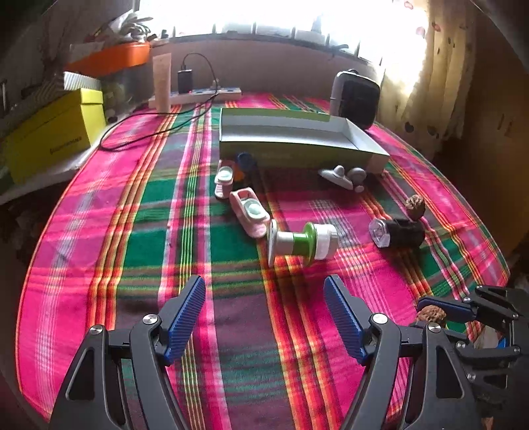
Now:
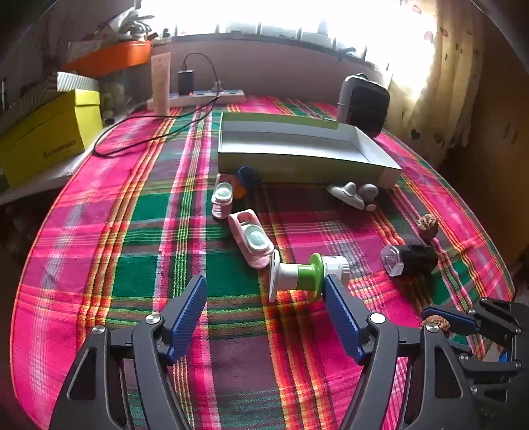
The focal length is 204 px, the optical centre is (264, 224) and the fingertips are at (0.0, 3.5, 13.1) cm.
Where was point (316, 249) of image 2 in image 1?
[309, 221]
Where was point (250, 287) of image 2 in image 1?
[250, 253]
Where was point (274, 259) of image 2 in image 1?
[272, 227]
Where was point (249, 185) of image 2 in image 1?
[247, 169]
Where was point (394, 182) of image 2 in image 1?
[383, 168]
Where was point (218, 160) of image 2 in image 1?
[219, 148]
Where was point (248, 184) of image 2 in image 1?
[247, 168]
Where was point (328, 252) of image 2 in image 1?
[319, 223]
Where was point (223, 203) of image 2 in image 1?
[224, 183]
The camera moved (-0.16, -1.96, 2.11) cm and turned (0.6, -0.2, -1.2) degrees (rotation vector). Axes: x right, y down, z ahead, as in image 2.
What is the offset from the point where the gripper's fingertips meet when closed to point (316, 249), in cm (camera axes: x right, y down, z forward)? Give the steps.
Match in image 1: (309, 221)
Lens distortion: small
Corrected for the turn = (309, 221) rotated by (-0.6, 0.2, 1.2) degrees = (310, 224)
Disparity in y = 224 − 249 = -25 px
Pixels from centre = 224 − 224 = 0 px
Depth = (focal length × move down − pixels from centre × move ahead) / disparity = (204 × (-1.96) − 0 × 2.11) / (-25) = (-399.84 − 0) / (-25) = -399.84 / (-25) = 16.0 cm
Right of the camera = (x − centre x) × depth / focal length = (316 − 264) × 16.0 / 204 = 4.1 cm
Down from the camera = (y − centre y) × depth / focal length = (249 − 224) × 16.0 / 204 = 2.0 cm
Offset = (right, down, depth) − fingertips = (4.1, 2.0, 16.0) − (0.0, 3.5, 13.1) = (4.1, -1.5, 2.9) cm
Between the fingers? no
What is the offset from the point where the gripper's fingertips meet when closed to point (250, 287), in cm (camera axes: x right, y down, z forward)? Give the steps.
Match in image 1: (250, 253)
Lens distortion: small
Corrected for the turn = (250, 253) rotated by (-0.6, 0.2, 1.2) degrees = (250, 255)
Disparity in y = 255 − 287 = -32 px
Pixels from centre = 255 − 224 = 31 px
Depth = (focal length × move down − pixels from centre × move ahead) / disparity = (204 × (-1.96) − 31 × 2.11) / (-32) = (-399.84 − 65.41) / (-32) = -465.25 / (-32) = 14.5 cm
Right of the camera = (x − centre x) × depth / focal length = (250 − 264) × 14.5 / 204 = -1.0 cm
Down from the camera = (y − centre y) × depth / focal length = (287 − 224) × 14.5 / 204 = 4.5 cm
Offset = (right, down, depth) − fingertips = (-1.0, 4.5, 14.5) − (0.0, 3.5, 13.1) = (-1.0, 1.0, 1.4) cm
Between the fingers? maybe
